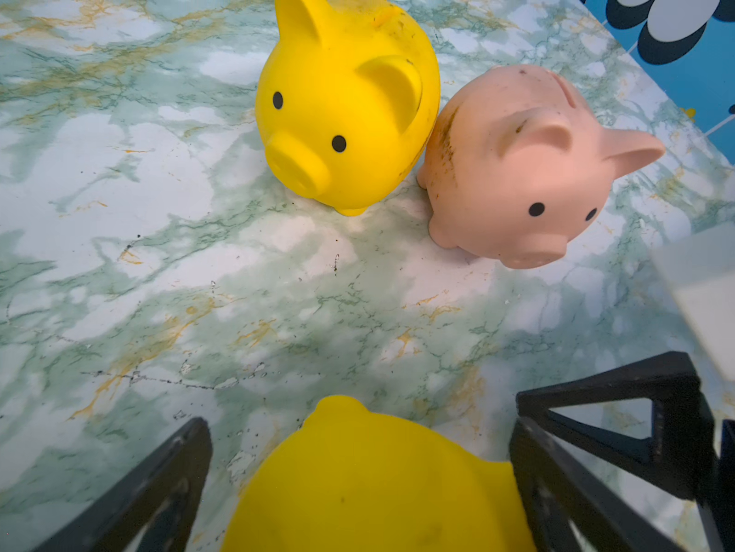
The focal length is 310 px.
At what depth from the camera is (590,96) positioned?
1.251 ft

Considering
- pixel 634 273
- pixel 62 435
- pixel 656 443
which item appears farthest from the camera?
pixel 634 273

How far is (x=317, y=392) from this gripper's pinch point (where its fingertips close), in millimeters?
79

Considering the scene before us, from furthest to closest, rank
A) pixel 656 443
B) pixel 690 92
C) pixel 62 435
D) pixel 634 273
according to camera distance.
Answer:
pixel 690 92 > pixel 634 273 > pixel 656 443 > pixel 62 435

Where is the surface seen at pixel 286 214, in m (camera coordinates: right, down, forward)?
(-0.055, -0.039, 0.204)

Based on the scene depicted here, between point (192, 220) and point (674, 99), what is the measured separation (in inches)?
27.01

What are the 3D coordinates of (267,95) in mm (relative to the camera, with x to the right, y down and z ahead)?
(-50, -85, 149)

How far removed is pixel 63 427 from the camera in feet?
0.44

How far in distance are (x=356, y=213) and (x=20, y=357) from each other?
0.620 feet

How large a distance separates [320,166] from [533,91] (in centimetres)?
11.8

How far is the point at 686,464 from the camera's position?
15.4 centimetres

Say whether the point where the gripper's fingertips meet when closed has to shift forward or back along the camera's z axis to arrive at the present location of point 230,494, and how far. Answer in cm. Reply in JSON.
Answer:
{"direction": "forward", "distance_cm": 4.8}

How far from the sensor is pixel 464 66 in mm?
329

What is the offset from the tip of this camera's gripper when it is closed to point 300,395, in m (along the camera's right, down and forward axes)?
(-0.032, 0.014, 0.071)

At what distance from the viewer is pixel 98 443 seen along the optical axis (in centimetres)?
13.7

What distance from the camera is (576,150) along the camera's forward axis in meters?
0.15

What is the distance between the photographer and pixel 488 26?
1.238ft

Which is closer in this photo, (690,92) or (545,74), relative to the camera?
(545,74)

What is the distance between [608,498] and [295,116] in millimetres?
162

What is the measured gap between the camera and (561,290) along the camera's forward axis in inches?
9.81

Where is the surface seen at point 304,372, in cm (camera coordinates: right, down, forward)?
(-3.5, 5.0, 17.3)

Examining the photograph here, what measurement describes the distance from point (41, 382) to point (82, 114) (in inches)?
6.14

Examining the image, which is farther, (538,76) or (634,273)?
(634,273)

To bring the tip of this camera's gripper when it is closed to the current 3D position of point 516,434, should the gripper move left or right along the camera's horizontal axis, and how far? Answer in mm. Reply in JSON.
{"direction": "right", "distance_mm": 48}

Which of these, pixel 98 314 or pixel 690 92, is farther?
pixel 690 92

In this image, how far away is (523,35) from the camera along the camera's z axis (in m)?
0.39

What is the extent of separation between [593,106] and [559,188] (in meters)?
0.31
